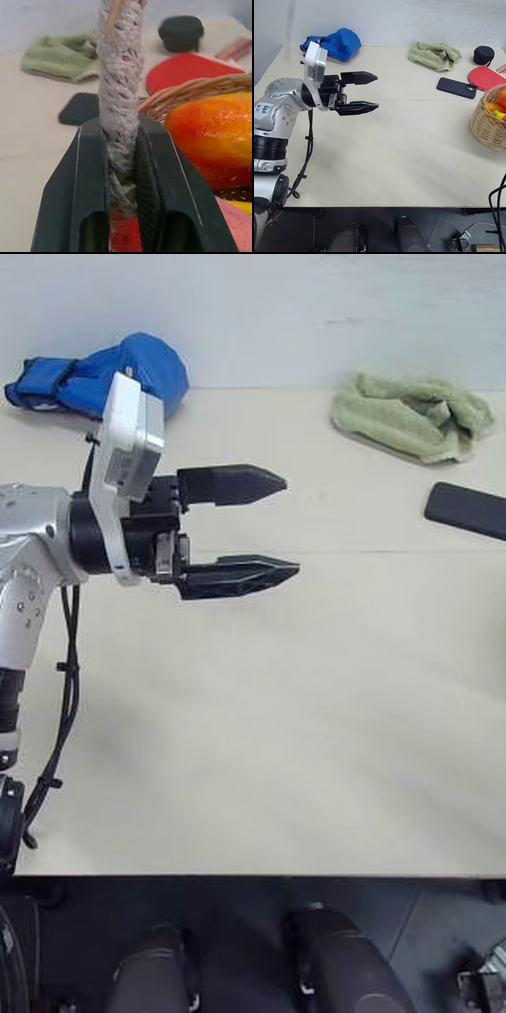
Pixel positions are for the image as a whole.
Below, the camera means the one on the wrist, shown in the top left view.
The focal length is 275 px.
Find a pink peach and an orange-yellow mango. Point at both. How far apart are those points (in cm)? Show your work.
Pink peach: at (250, 244), depth ≈ 12.4 cm
Orange-yellow mango: at (243, 128), depth ≈ 18.1 cm
Difference in the image plane ≈ 5.5 cm
Depth difference = 18.1 − 12.4 = 5.7 cm
Total distance = √(difference in the image plane² + depth difference²) = √(5.5² + 5.7²) = 7.9 cm
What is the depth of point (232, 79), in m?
0.23
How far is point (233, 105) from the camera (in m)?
0.19
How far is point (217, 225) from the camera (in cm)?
5.7
